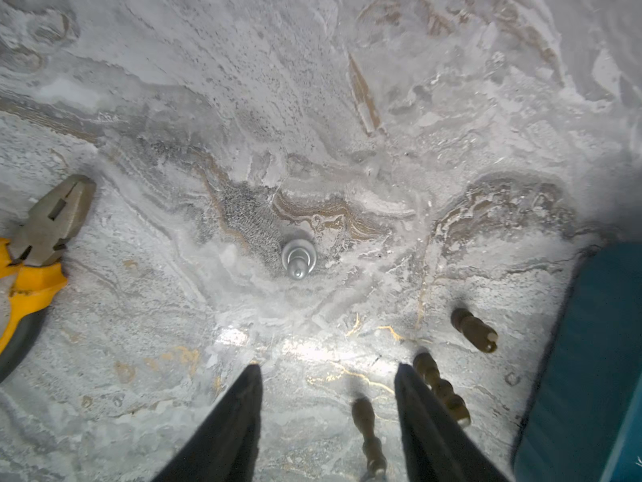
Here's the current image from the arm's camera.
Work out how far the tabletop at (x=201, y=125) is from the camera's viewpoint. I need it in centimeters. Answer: I'd estimate 17.7 centimeters.
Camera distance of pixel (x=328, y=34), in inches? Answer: The camera is 6.8 inches from pixel (x=328, y=34).
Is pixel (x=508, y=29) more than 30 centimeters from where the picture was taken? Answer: no
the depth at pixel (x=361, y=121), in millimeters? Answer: Around 182 millimeters.
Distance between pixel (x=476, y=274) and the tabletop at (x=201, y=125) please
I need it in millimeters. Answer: It comes to 223 millimeters.
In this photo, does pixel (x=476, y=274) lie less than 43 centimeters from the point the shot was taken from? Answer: yes
